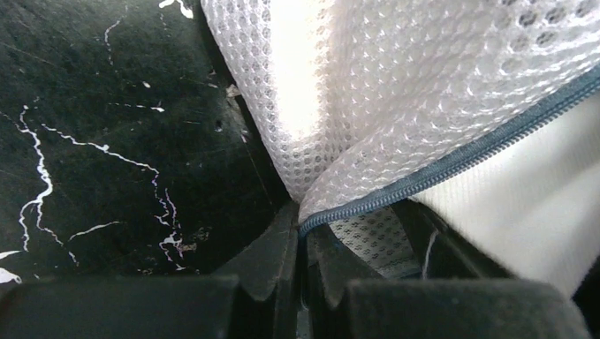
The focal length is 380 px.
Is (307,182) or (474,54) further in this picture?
(307,182)

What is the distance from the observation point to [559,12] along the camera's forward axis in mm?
66

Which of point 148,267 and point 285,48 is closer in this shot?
point 285,48

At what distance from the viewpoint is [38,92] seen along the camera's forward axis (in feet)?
0.37

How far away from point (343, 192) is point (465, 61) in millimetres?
45

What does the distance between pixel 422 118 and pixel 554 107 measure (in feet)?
0.09

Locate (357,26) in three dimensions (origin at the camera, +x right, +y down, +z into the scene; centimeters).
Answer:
(1.5, -3.8, 10.0)

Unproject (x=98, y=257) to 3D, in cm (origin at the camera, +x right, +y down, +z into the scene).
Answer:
(-7.2, 3.1, 13.7)

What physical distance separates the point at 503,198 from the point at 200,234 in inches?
4.24

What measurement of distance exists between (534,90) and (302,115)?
0.06m

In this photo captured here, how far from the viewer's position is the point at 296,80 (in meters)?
0.11

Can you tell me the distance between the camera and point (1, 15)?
10.4cm

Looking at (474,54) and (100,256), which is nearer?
(474,54)

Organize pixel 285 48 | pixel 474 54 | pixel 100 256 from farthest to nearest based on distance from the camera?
pixel 100 256 > pixel 285 48 > pixel 474 54

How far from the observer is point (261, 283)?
0.245 ft

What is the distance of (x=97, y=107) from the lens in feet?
0.39

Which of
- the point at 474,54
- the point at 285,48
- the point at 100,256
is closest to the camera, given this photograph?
the point at 474,54

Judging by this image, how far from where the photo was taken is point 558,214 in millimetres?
121

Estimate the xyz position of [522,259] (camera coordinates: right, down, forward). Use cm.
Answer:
(7.3, 2.9, 12.2)

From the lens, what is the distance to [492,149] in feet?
0.28

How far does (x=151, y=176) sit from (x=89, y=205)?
0.02m

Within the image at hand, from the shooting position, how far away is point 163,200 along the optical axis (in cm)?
13.8

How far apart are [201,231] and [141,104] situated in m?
0.05
